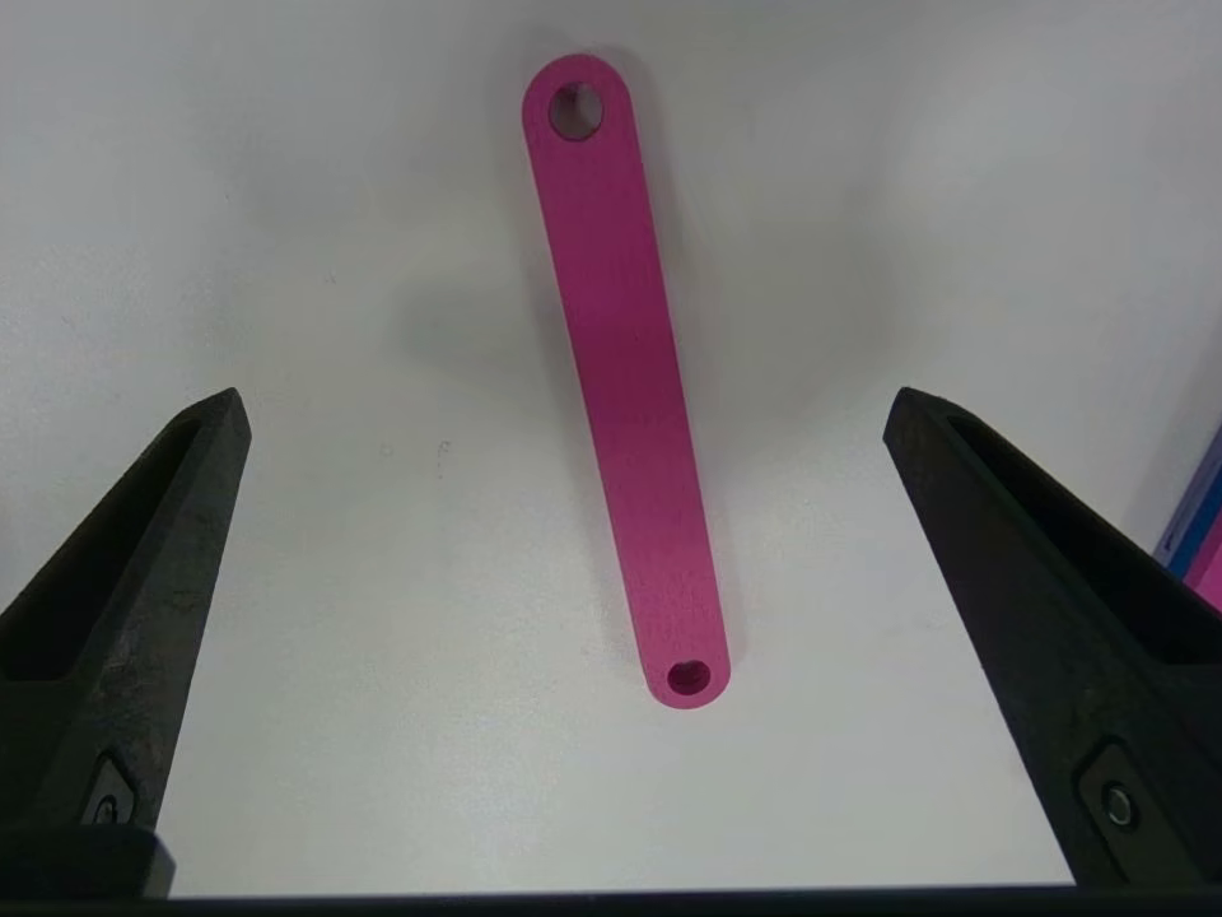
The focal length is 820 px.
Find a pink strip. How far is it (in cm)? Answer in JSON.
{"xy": [589, 170], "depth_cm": 13.6}
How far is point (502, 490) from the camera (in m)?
0.163
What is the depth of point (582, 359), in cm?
14.8
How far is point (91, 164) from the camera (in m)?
0.140
